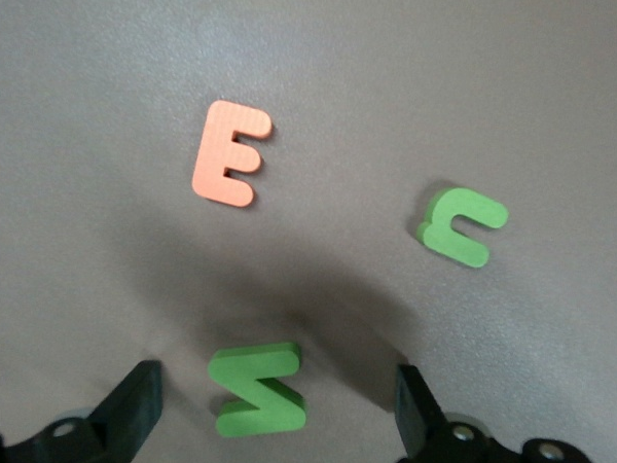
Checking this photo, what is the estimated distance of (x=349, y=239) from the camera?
0.139 m

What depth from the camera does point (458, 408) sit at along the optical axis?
148mm

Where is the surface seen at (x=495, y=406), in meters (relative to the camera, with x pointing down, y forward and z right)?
(0.066, 0.149, 0.070)

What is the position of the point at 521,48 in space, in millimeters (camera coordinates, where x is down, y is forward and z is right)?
(-61, 134, 72)

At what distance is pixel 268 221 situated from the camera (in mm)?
137

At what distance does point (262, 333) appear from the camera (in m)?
0.142

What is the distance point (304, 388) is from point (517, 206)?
0.100m

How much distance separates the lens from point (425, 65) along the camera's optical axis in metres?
0.133

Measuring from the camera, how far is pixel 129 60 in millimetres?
129

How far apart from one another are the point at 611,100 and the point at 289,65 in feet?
0.364

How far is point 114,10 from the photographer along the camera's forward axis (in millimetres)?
128

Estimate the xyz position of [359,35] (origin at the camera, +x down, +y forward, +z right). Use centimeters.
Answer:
(-6.5, 13.1, 1.7)

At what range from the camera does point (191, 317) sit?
0.460 ft

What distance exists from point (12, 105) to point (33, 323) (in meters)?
0.075

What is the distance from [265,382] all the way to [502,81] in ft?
0.432

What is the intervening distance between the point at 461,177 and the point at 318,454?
114mm

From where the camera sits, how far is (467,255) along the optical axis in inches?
5.33

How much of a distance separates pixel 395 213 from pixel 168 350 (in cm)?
9.4
